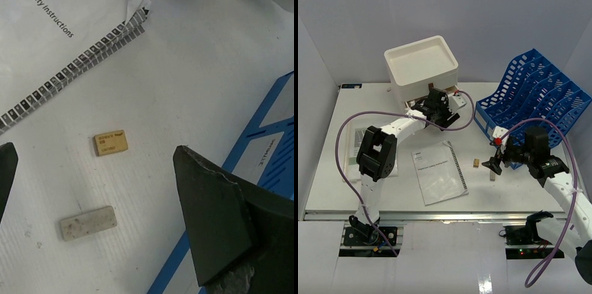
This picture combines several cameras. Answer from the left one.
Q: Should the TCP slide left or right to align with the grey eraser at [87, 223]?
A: left
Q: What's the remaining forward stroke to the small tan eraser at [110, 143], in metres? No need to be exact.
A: 0.10 m
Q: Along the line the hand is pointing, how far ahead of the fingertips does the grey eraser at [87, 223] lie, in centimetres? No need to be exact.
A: 2 cm
